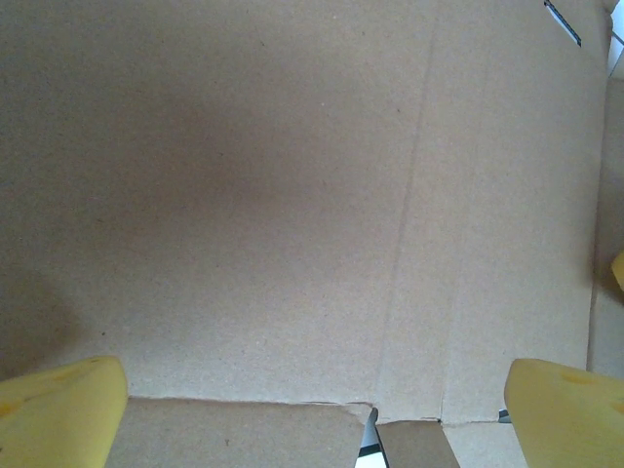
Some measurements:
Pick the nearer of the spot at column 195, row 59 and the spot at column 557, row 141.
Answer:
the spot at column 195, row 59
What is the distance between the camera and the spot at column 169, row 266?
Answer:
about 0.123 m
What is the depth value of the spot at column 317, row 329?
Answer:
about 0.153 m
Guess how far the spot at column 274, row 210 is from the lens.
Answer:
about 0.145 m
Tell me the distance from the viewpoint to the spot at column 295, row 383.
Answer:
about 0.147 m
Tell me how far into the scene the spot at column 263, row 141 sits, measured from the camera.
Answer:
about 0.143 m
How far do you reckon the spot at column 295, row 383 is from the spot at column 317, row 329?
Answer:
about 0.022 m
